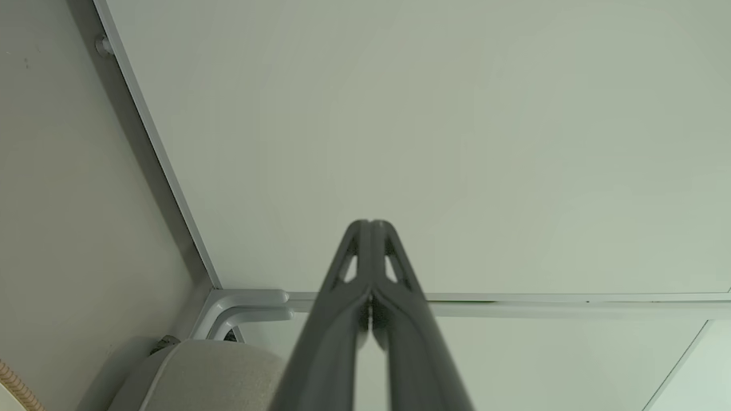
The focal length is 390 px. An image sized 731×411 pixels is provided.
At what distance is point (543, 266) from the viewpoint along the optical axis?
2.508 ft

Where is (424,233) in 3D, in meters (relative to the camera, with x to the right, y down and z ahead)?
(0.113, 0.054, 0.751)

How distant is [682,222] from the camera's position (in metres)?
0.664

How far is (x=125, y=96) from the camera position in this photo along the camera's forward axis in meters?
0.636

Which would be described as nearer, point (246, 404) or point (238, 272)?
point (246, 404)

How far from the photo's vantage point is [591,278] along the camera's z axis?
0.764 meters

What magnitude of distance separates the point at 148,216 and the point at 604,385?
1085 mm

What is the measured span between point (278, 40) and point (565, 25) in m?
0.399

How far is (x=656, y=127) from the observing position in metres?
0.583

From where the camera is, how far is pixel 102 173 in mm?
603

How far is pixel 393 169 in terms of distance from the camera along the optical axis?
0.676 meters

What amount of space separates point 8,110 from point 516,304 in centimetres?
88.2

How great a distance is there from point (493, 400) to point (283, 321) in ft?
1.905

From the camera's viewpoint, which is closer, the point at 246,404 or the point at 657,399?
the point at 246,404

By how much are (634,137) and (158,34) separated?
29.16 inches

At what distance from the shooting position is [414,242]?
2.481 ft

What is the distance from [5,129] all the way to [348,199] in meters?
0.490

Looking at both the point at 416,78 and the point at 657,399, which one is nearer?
the point at 416,78

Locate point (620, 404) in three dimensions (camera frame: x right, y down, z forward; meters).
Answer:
(0.640, 0.499, 0.965)

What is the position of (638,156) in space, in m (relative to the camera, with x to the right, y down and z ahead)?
(0.429, -0.076, 0.616)

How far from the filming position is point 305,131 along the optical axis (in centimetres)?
65.2
